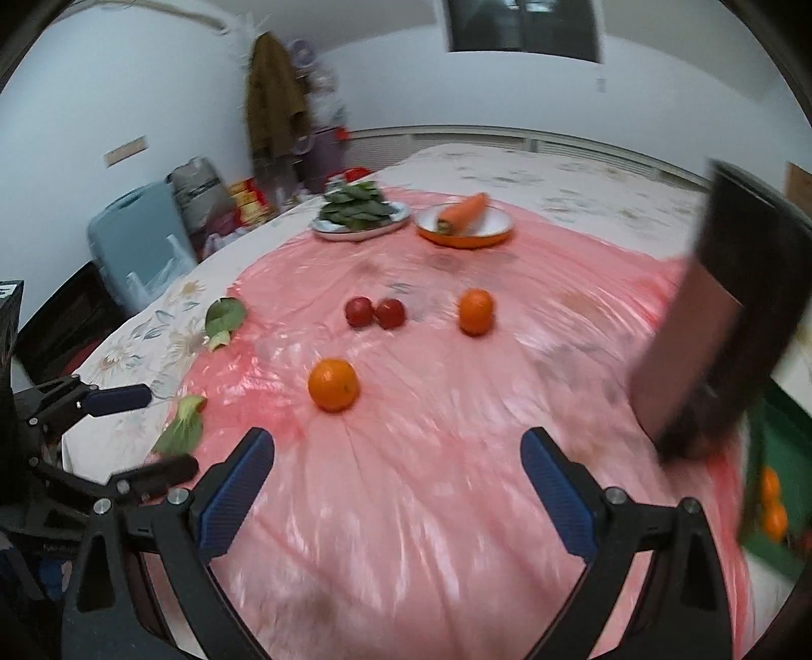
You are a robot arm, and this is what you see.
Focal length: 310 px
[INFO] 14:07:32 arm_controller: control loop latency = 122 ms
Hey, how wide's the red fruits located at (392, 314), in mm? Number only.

33

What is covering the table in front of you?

A thin pink plastic sheet covers part of the table, over a floral tablecloth.

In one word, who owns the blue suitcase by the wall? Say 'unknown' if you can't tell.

Unknown

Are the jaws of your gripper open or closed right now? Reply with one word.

Open

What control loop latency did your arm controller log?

122 ms

